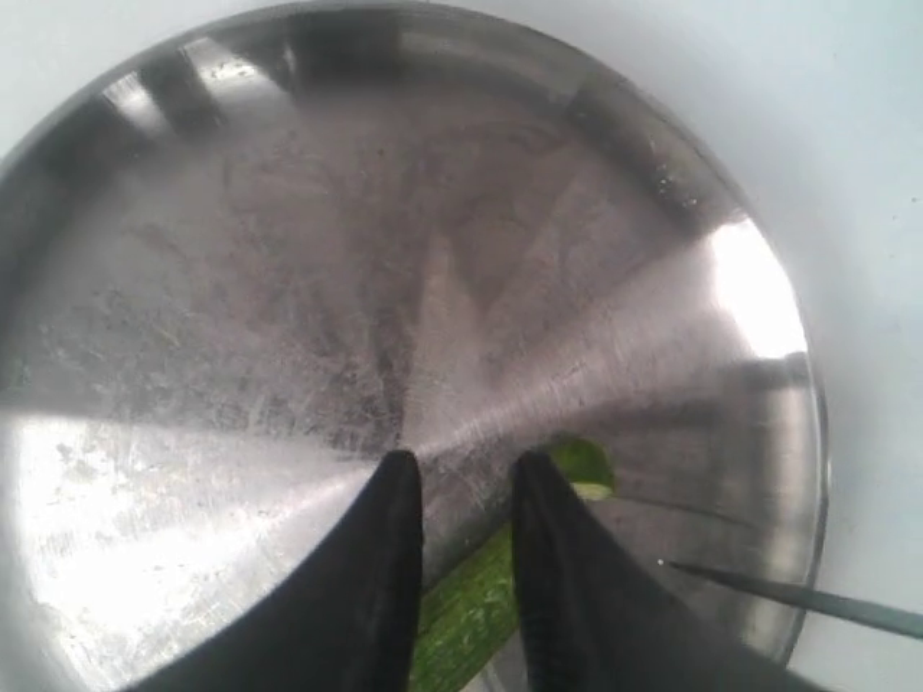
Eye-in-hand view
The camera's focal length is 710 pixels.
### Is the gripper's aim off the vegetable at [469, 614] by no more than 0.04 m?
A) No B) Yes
A

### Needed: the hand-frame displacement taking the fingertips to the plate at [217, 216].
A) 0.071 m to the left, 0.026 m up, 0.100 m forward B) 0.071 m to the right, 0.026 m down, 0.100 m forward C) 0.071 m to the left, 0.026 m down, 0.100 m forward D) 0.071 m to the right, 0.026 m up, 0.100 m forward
A

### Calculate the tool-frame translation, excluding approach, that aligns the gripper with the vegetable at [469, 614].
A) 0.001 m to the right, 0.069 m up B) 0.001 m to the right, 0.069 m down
B

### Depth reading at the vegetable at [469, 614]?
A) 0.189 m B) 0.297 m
A

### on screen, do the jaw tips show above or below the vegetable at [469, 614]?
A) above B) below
A

